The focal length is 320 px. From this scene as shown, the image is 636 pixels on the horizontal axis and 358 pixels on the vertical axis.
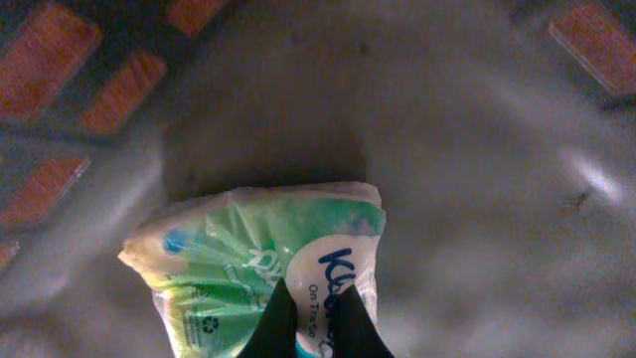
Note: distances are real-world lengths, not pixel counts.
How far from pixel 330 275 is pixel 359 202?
0.023m

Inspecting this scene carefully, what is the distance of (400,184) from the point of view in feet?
0.388

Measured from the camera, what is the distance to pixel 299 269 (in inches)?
3.23

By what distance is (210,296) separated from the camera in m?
0.105

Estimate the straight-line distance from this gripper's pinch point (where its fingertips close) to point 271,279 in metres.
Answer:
0.015

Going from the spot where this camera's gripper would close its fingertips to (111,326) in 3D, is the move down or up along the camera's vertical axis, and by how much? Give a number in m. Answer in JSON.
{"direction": "down", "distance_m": 0.027}

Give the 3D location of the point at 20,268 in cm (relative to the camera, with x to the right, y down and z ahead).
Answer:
(-11.2, 3.3, 12.0)

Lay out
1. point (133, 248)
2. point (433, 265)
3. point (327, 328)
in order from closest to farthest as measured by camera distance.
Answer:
point (327, 328)
point (133, 248)
point (433, 265)

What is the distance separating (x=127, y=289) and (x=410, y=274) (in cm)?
11.3

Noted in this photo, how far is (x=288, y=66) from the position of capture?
11.1 centimetres

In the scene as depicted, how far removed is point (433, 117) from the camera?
0.114 metres

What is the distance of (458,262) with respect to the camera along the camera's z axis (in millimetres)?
121

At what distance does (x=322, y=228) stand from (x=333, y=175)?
3.3 centimetres

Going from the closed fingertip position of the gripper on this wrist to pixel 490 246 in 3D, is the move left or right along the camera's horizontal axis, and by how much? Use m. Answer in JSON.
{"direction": "right", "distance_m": 0.065}

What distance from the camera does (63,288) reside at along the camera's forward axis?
129 mm

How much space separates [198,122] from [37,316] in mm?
105

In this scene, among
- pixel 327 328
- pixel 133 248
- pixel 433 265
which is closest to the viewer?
pixel 327 328

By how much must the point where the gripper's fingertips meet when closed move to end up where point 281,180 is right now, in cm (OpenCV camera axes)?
(-1.3, -3.3, 2.4)

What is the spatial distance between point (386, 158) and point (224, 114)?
60mm

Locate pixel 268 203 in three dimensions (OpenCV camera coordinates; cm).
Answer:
(-1.5, 0.7, 9.5)

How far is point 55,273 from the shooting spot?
126mm

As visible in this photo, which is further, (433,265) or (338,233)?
(433,265)

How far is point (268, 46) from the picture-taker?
10.8cm

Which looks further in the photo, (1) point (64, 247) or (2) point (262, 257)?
(1) point (64, 247)

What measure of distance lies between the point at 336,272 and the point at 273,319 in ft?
0.069

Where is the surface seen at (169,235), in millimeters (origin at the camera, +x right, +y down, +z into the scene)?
(-47, 17, 101)

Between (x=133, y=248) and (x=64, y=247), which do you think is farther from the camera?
(x=64, y=247)
